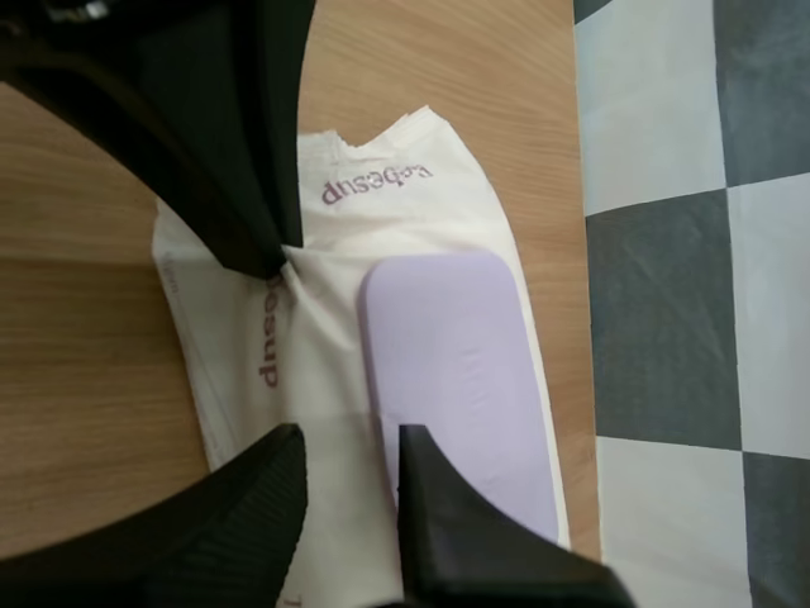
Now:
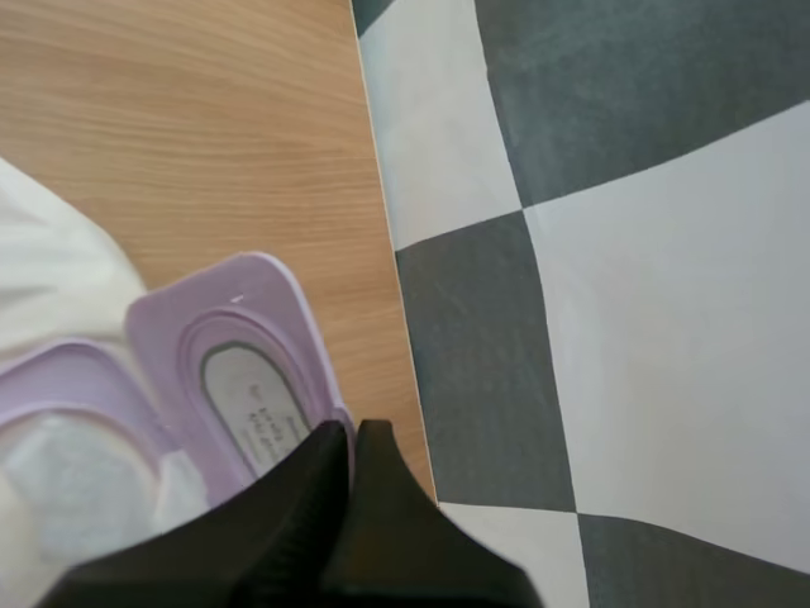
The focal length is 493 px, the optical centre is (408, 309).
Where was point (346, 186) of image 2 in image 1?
[558, 153]
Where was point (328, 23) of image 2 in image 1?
[558, 15]
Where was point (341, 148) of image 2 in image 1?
[557, 121]
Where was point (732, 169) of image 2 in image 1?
out of view
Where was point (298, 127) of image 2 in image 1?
[532, 97]
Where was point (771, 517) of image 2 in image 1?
out of view
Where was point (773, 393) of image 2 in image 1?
out of view
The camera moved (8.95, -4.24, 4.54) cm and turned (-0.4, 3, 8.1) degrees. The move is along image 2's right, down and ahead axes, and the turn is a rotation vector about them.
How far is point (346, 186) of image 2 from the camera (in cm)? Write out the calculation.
Match in image 1: (558, 153)
Lens distortion: small
Without the rotation = (558, 153) rotated by (0.4, -3, -8.1) degrees = (507, 134)
Shift in x = 507 - 346 = 161 px
Pixels from centre = 507 - 408 = 99 px
Depth = (focal length * move right - pixels from centre * move ahead) / shift = (493 * 8.95 - 99 * 4.54) / 161 = (4412.35 - 449.46) / 161 = 3962.89 / 161 = 24.6 cm
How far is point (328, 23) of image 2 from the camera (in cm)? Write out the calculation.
Match in image 1: (558, 15)
Lens distortion: small
Without the rotation = (558, 15) rotated by (0.4, -3, -8.1) degrees = (488, -2)
Shift in x = 488 - 328 = 160 px
Pixels from centre = 488 - 408 = 80 px
Depth = (focal length * move right - pixels from centre * move ahead) / shift = (493 * 8.95 - 80 * 4.54) / 160 = (4412.35 - 363.2) / 160 = 4049.15 / 160 = 25.3 cm
